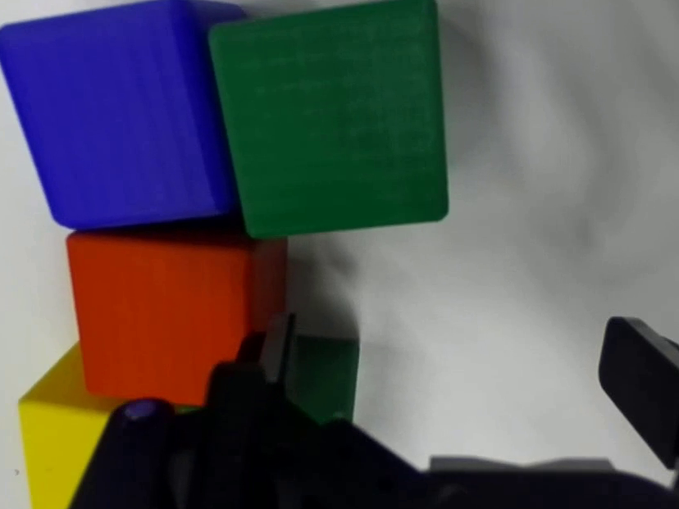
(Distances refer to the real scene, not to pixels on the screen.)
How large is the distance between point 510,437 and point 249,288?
130mm

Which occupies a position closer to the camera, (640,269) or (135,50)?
(135,50)

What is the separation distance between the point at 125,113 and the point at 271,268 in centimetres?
6.0

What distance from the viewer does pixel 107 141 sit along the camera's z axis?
0.135 metres

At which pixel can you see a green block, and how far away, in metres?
(325, 377), 0.183 metres

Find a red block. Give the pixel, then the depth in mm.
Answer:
(166,310), 150 mm

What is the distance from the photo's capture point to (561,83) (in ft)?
0.551

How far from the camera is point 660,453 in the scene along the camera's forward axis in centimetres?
13.2

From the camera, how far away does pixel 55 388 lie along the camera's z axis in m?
0.174

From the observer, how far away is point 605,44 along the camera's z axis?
6.41 inches

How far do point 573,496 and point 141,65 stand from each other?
12.0 cm

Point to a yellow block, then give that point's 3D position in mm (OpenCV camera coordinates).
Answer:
(59,437), at (-86, 56, 171)

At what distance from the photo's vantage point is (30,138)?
137mm

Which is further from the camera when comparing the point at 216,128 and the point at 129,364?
the point at 129,364

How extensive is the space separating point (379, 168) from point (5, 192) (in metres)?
0.143

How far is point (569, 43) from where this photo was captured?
0.164m

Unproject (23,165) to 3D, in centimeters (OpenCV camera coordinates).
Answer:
(-10.9, -3.1, 19.3)

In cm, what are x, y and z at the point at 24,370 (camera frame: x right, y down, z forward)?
(-12.8, 4.7, 22.7)

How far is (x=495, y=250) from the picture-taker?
18.9 centimetres

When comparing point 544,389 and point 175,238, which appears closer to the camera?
point 175,238

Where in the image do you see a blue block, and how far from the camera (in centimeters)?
(116,113), 13.2 centimeters
